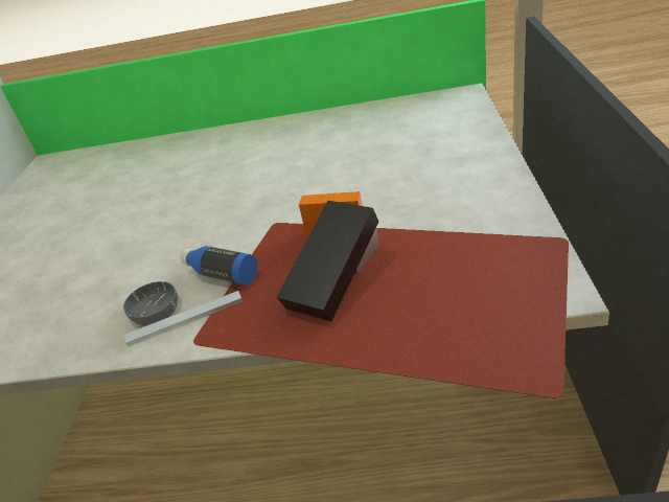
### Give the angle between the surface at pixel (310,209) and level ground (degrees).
88

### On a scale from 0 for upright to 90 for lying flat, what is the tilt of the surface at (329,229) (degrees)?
71

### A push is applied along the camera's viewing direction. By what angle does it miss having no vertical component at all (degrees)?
36

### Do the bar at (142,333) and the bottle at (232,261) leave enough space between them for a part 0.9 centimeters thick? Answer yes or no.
Yes

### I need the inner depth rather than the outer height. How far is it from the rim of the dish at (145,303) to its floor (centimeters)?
2.2

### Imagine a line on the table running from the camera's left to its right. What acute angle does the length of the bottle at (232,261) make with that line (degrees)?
27

